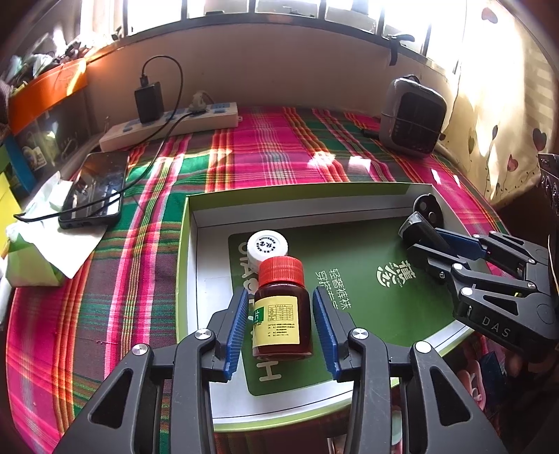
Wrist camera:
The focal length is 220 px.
What's the depth to point [187, 76] in inches? No need to be exact.
13
What's the camera depth reading for point [453, 204] in inches? No need to be exact.
9
Okay, how far behind point [397, 201] does point [381, 142] sit in inches? No need to be exact.
5
What's the range from the camera to point [241, 301] in inches? No need to be exact.
4
In this image, which is closer: point [427, 148] or point [308, 392]?
point [308, 392]
